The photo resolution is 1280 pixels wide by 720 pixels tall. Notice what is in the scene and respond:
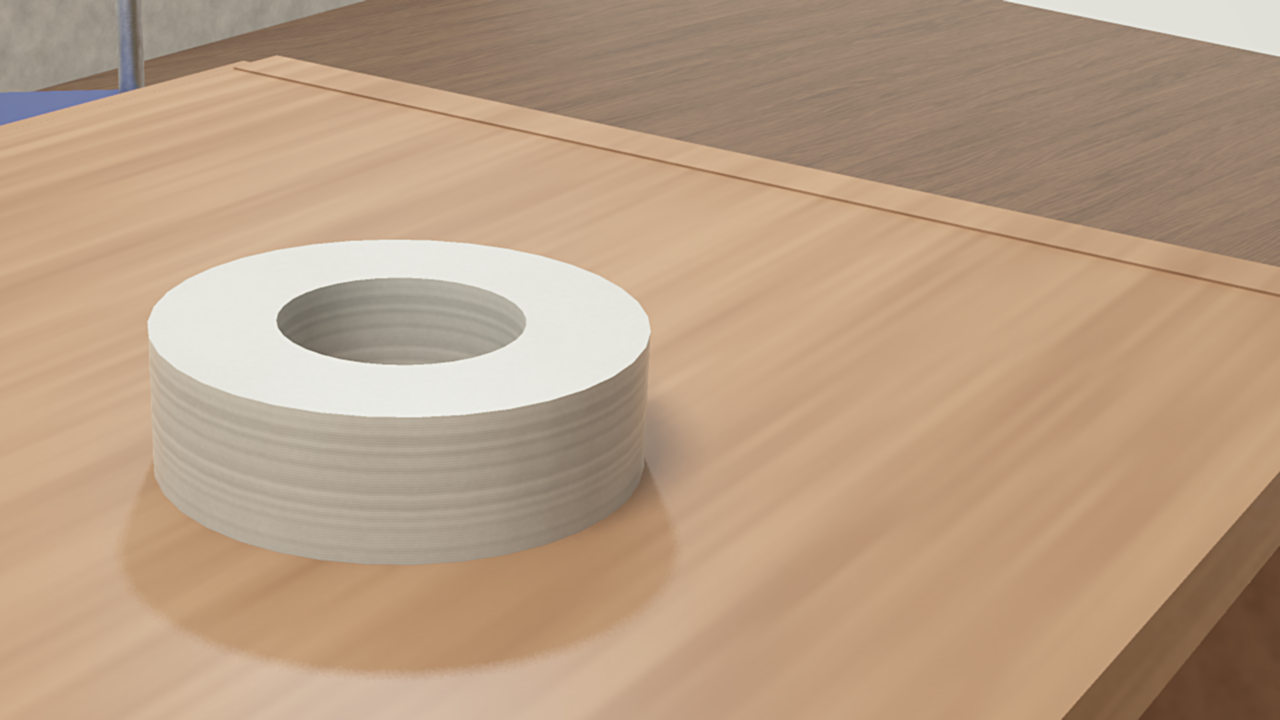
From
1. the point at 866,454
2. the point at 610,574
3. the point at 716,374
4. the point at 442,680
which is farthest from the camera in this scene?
the point at 716,374

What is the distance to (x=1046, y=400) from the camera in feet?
1.027

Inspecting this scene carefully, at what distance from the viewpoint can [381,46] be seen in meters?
4.568

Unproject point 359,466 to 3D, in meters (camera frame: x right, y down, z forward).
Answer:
(-0.032, 0.012, 0.251)

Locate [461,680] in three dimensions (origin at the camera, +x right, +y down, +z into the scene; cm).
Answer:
(-1.9, 3.4, 23.2)

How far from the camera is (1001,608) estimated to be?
25.3 centimetres

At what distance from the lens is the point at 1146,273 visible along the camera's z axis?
1.209 ft

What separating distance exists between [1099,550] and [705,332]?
3.32 inches

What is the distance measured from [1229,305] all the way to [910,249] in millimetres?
54

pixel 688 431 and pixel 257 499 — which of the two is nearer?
pixel 257 499

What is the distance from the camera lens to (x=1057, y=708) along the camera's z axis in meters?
0.232

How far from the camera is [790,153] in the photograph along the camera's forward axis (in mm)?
3948

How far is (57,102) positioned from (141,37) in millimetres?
115

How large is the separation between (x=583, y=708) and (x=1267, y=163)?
3.999m

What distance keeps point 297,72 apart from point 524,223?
0.362 feet

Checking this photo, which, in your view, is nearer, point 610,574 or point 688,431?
point 610,574

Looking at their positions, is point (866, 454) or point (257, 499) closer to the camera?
point (257, 499)

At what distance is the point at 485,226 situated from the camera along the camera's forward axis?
37.6cm

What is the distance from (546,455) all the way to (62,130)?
198 millimetres

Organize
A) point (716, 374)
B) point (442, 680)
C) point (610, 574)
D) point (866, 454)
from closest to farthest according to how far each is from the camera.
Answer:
point (442, 680)
point (610, 574)
point (866, 454)
point (716, 374)

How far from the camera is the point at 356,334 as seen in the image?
0.965 ft

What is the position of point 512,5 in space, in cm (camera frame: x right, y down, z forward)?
(-29.4, -81.6, 499.3)

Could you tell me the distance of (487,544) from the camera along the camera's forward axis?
0.258 metres
